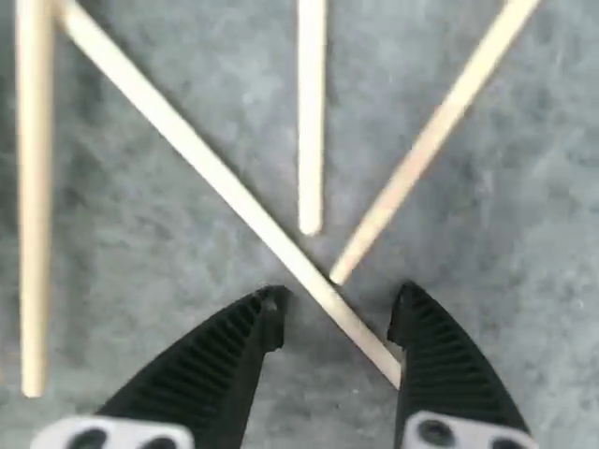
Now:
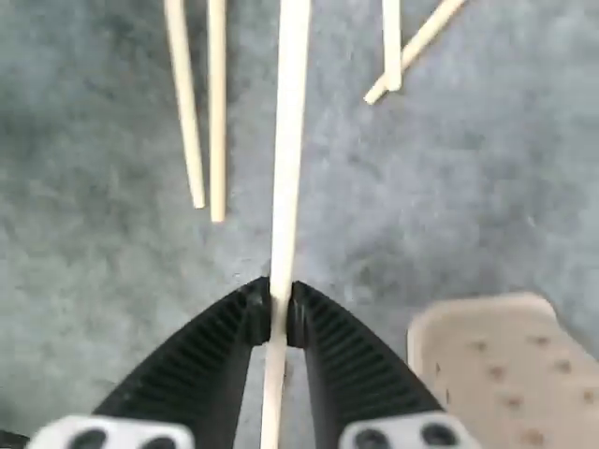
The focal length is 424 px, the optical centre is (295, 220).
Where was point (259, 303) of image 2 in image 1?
on the gripper
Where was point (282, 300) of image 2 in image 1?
moved
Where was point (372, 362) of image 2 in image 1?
on the gripper
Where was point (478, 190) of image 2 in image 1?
hidden
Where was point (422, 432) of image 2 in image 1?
on the gripper
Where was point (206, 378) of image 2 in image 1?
on the gripper
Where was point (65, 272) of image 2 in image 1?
out of view
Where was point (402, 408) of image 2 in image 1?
on the gripper
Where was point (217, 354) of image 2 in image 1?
on the gripper
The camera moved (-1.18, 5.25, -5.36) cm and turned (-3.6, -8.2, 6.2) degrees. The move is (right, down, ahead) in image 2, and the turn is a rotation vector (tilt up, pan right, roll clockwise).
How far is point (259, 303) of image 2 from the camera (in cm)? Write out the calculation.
Same point in image 1: it moves with the camera, so can't triangulate
Depth by eye: about 11.8 cm
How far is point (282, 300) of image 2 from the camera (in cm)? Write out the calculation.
Same point in image 1: it moved, so can't triangulate
Depth by eye: about 12.8 cm
